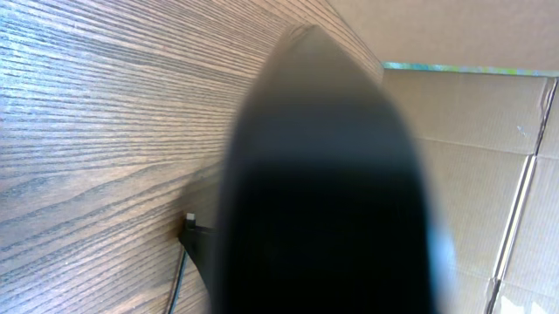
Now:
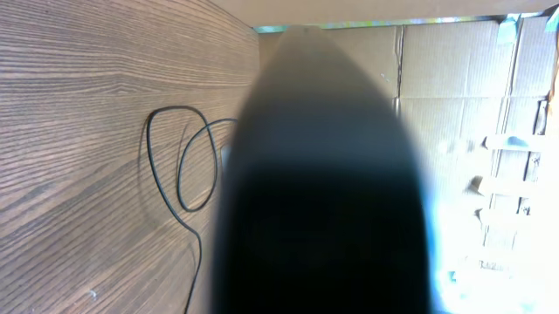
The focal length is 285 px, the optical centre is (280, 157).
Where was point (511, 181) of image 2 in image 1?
out of view
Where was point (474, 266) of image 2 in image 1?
out of view
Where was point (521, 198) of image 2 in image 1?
out of view
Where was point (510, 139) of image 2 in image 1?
out of view
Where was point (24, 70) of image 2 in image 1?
[241, 70]
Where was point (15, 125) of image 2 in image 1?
[227, 108]
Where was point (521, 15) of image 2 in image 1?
out of view
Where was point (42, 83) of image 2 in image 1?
[247, 81]
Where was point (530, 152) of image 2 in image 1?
out of view
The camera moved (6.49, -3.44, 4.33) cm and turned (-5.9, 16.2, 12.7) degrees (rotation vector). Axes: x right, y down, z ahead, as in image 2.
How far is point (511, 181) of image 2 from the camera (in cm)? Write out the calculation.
Match in image 1: out of view, so can't triangulate
Estimated depth ~ 84.7 cm
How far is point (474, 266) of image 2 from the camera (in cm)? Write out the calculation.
Match in image 1: out of view, so can't triangulate
Estimated depth ~ 93.5 cm
